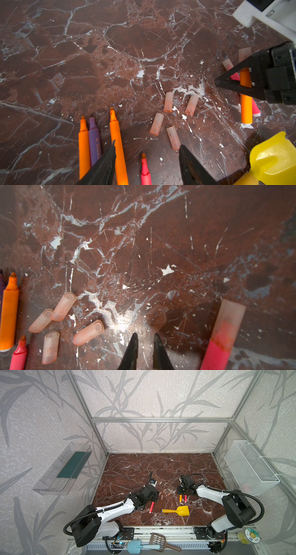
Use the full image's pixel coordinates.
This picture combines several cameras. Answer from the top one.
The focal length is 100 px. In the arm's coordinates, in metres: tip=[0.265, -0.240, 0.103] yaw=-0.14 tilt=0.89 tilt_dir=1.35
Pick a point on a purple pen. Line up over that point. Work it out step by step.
Purple pen: pixel (94, 141)
Spot straight below the gripper: (140, 147)
Gap right in the picture ≈ -0.074 m
Gap up in the picture ≈ 0.010 m
Picture right, in the arm's axes = (cos(yaw), sin(yaw)) = (cos(-0.14), sin(-0.14)) = (0.990, -0.140)
Picture up, in the arm's axes = (-sin(yaw), cos(yaw)) = (0.140, 0.990)
Move = gap right × picture right + gap up × picture up = -0.074 × (0.990, -0.140) + 0.010 × (0.140, 0.990) = (-0.072, 0.020) m
New position = tip + move = (0.265, -0.240) + (-0.072, 0.020) = (0.193, -0.220) m
Distance to move = √((-0.072)² + 0.020²) = 0.075 m
Lined up already (within 0.02 m)? 0.075 ≥ 0.02, so no
